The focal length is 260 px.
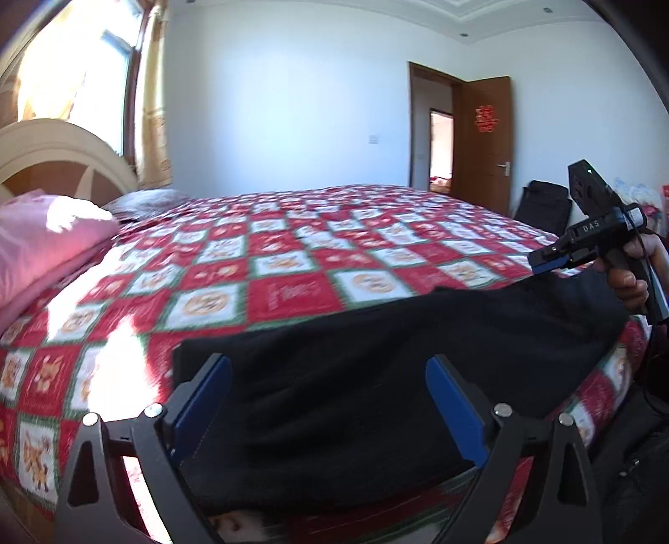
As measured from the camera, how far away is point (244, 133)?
196.1 centimetres

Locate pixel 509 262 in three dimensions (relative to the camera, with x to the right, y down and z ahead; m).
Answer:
(0.342, -0.044, 0.388)

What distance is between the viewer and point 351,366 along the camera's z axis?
0.570ft

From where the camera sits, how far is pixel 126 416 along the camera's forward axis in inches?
5.06

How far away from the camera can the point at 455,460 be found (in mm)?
107

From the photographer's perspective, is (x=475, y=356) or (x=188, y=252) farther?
(x=188, y=252)

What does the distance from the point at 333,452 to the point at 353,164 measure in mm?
2598

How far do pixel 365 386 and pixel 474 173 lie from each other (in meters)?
3.186

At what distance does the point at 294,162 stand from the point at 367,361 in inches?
94.11

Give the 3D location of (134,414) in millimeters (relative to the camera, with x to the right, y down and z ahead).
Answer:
(-143, 95, 132)

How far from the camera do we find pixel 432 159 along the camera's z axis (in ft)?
13.623

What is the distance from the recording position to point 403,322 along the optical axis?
0.211m

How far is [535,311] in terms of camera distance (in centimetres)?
22.3

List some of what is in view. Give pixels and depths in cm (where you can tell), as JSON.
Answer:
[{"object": "brown door", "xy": [484, 142], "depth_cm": 214.7}, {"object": "pink pillow", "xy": [46, 238]}]

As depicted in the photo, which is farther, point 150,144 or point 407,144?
point 407,144

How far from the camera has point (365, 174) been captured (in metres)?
2.430

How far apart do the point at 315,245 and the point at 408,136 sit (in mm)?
2605

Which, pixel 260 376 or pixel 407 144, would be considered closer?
pixel 260 376
